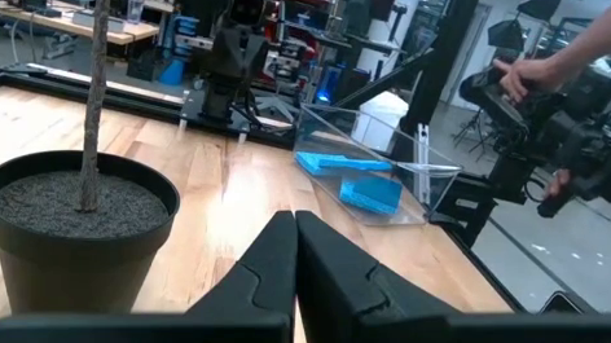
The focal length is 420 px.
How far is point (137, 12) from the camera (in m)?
2.599
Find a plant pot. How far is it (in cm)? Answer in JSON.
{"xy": [69, 273], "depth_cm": 23.5}
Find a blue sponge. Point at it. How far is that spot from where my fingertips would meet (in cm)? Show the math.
Where the fingertips would meet: at (297, 234), depth ≈ 11.0 cm
Blue sponge: at (372, 193), depth ≈ 60.4 cm
Ahead = object depth - fingertip depth = 60.4 - 11.0 = 49.4 cm
Right of the fingertips ≈ 15.4 cm
Down from the fingertips ≈ 2.8 cm
Straight-line distance = √(ahead² + right² + down²) = √(49.4² + 15.4² + 2.8²) = 51.8 cm
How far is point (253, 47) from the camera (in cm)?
56.0
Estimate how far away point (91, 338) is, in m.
0.035
